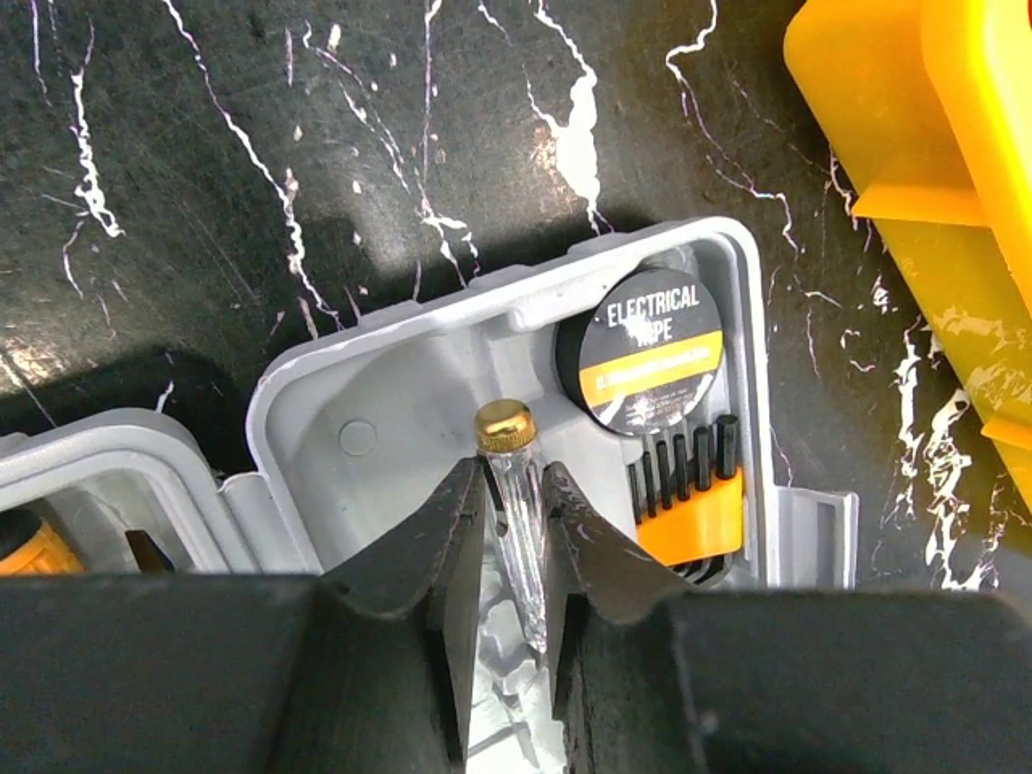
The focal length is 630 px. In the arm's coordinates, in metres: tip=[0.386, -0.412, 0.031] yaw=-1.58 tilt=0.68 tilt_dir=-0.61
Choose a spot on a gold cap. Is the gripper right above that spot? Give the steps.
Gold cap: pixel (507, 428)
Where the gripper would land: (510, 474)
Offset right in the image ~ -0.003 m
Offset up in the image ~ 0.015 m
Image right, in the arm's axes = (cos(yaw), sin(yaw)) = (cos(-1.58), sin(-1.58)) = (-0.009, -1.000)
Image up, in the arm's axes = (-sin(yaw), cos(yaw)) = (1.000, -0.009)
Move = offset right * image right + offset up * image up = -0.003 * (-0.009, -1.000) + 0.015 * (1.000, -0.009) = (0.015, 0.003) m
Target = tip + move = (0.386, -0.412) + (0.015, 0.003) = (0.401, -0.409) m
Distance to move = sqrt(0.015**2 + 0.003**2) = 0.015 m
Lined up (within 0.02 m)? 0.015 < 0.02, so yes
